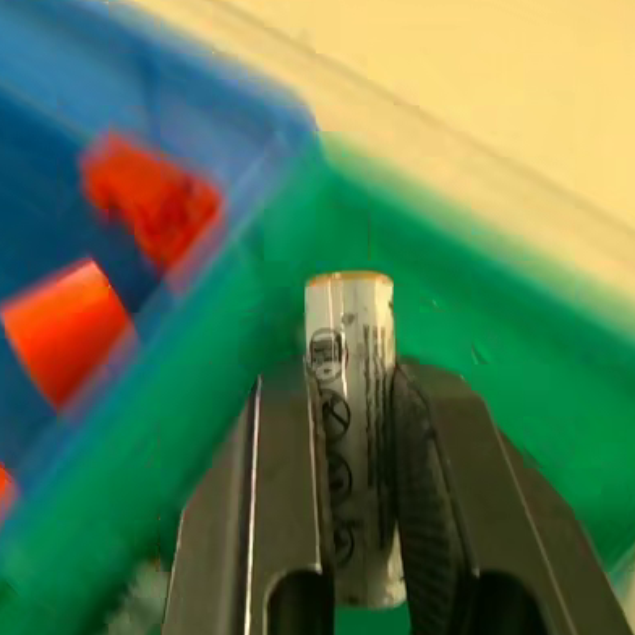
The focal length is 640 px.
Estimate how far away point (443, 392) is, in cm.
8.0
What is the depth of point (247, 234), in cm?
13.9
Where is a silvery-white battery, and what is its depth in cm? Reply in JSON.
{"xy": [349, 305], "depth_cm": 9.3}
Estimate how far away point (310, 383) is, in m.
0.09
